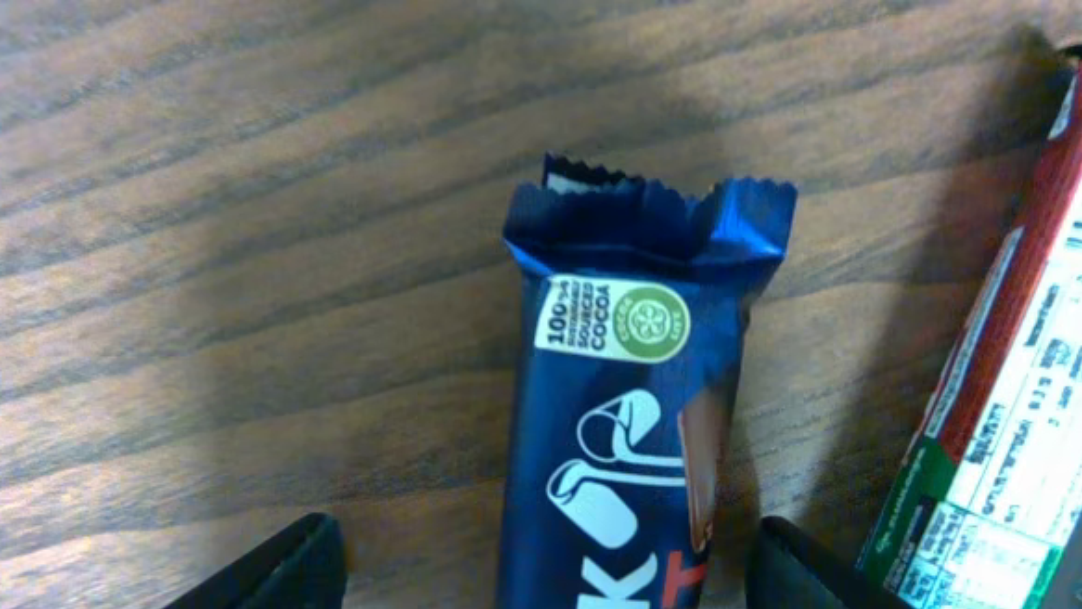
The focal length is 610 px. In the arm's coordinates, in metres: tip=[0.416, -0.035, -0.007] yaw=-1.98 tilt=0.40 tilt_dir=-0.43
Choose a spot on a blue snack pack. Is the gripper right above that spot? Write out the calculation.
Blue snack pack: at (650, 260)
Where the gripper would land: (534, 547)
Gap right in the image ≈ 0.015 m
Gap up in the image ≈ 0.044 m
Image right, in the arm's axes = (cos(yaw), sin(yaw)) = (cos(-1.98), sin(-1.98)) = (-0.398, -0.917)
Image up, in the arm's axes = (-sin(yaw), cos(yaw)) = (0.917, -0.398)
Move = gap right × image right + gap up × image up = 0.015 × (-0.398, -0.917) + 0.044 × (0.917, -0.398) = (0.034, -0.031) m
Goal = tip + move = (0.416, -0.035) + (0.034, -0.031) = (0.450, -0.066) m
Length of the move = √(0.034² + (-0.031)²) = 0.046 m
Lined up (within 0.02 m)? 0.046 ≥ 0.02, so no
